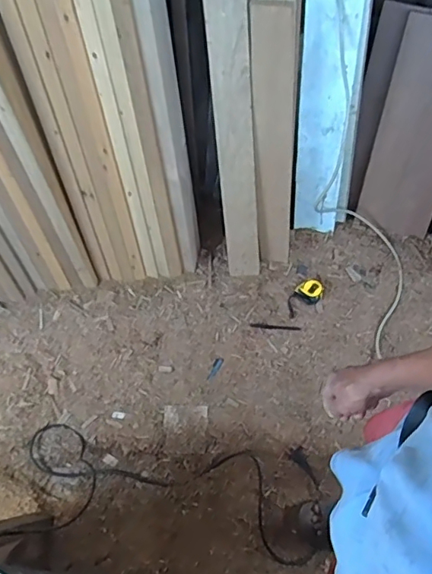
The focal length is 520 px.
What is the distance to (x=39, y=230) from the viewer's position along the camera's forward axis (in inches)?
57.91

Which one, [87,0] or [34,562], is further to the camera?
[34,562]

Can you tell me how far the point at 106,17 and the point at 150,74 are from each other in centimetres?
13.1

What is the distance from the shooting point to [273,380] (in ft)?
4.718

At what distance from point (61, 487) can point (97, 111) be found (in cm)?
96.4

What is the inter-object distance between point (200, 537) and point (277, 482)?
241mm

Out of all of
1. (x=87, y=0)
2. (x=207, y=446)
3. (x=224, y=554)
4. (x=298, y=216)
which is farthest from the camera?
(x=298, y=216)

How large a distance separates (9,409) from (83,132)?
79.6cm

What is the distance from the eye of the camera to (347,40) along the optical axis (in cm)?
118.5

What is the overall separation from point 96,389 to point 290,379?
1.822 ft

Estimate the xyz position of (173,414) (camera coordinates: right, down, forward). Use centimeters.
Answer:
(-11.2, 36.5, 145.4)

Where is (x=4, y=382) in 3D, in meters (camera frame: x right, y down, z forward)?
(-0.597, 0.282, 1.552)

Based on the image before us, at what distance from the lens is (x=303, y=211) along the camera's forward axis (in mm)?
1570

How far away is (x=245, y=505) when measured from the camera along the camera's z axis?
4.363 ft

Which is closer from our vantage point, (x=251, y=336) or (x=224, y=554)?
(x=224, y=554)

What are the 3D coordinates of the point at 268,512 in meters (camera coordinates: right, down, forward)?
(0.140, 0.599, 1.314)

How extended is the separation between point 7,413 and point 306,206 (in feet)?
3.436

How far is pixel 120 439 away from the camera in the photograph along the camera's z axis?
146.2cm

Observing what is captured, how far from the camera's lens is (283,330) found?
149.3 centimetres

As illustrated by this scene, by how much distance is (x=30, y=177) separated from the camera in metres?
1.345

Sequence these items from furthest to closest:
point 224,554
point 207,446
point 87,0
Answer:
1. point 207,446
2. point 224,554
3. point 87,0

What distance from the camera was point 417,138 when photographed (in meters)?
1.446
